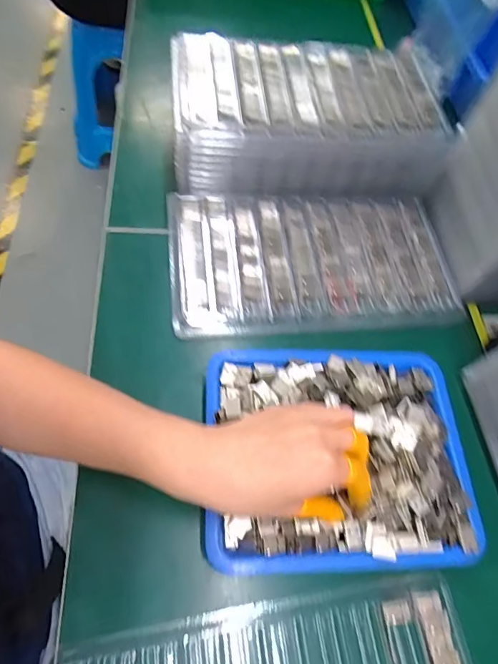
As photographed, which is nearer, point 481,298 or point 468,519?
point 468,519

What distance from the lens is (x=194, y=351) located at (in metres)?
0.41

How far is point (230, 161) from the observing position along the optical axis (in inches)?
18.12

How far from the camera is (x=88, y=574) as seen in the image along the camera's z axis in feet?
1.04

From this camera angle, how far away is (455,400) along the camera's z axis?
436 mm

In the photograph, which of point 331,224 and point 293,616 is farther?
point 331,224

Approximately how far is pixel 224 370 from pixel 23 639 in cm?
28.9

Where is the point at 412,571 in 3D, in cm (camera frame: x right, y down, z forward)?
(12.4, 18.1, 32.5)

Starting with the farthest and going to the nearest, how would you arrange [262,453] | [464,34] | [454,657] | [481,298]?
1. [464,34]
2. [481,298]
3. [454,657]
4. [262,453]

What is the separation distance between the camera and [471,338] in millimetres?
444

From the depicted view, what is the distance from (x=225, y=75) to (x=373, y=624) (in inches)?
21.65

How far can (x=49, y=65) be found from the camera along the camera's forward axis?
173.0cm

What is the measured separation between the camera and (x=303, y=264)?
446 mm

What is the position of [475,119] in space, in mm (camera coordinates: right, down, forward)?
(229, -215, 435)

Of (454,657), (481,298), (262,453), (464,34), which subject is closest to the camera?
(262,453)

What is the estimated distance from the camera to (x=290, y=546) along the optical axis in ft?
1.04

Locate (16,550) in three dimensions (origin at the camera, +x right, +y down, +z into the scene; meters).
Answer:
(-0.210, 0.197, 0.387)

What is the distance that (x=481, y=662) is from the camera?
34.3 centimetres

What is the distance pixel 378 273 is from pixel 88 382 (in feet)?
0.99

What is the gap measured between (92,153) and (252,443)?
1464mm

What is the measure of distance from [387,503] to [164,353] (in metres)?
0.23

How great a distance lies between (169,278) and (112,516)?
21.4 centimetres

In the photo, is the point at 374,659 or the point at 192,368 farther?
the point at 192,368
